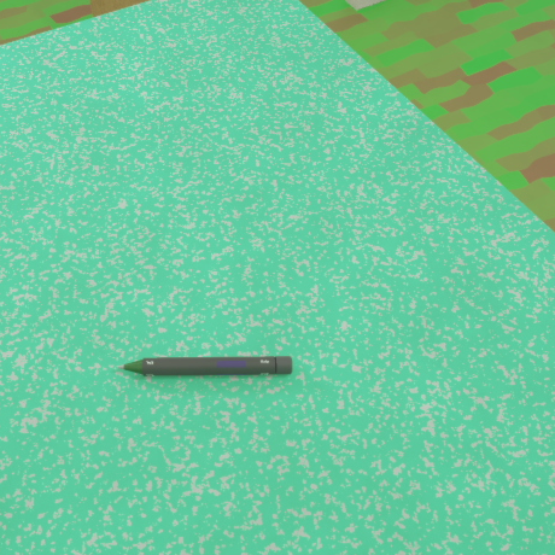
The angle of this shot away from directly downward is 38 deg.
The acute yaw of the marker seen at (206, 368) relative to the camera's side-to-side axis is 3 deg.
